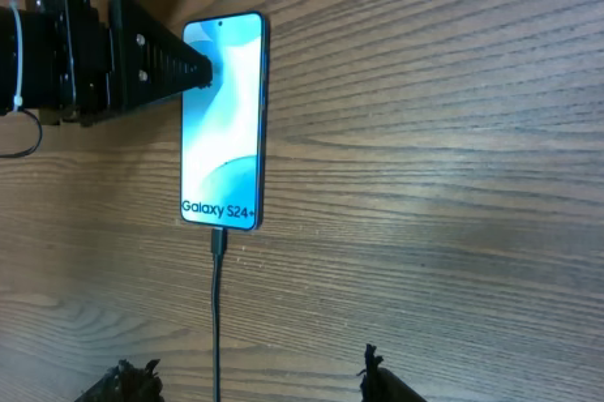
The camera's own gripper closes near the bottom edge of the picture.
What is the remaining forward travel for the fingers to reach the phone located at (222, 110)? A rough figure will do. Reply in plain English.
26 cm.
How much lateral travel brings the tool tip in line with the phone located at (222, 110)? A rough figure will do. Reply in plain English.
Something like 3 cm to the left.
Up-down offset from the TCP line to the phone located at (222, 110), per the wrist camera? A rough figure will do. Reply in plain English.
Just 2 cm up.
